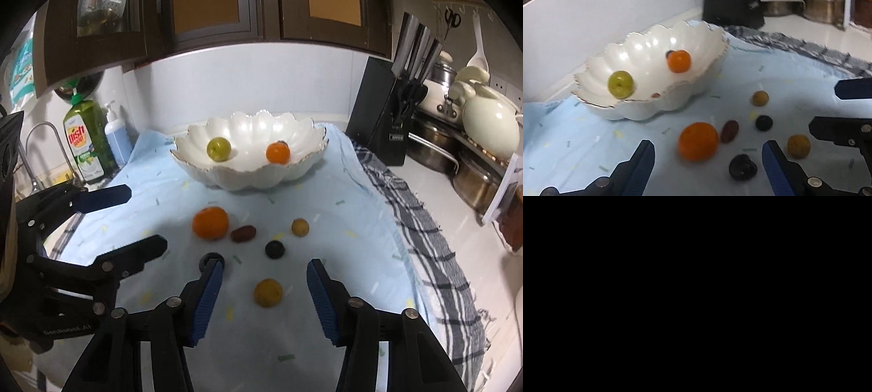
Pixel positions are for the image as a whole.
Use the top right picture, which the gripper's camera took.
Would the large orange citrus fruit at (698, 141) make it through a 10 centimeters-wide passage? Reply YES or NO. YES
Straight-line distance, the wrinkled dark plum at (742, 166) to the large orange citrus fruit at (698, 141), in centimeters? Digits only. 5.3
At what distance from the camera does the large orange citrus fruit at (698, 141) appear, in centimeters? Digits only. 20.5
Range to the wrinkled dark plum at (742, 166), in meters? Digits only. 0.184
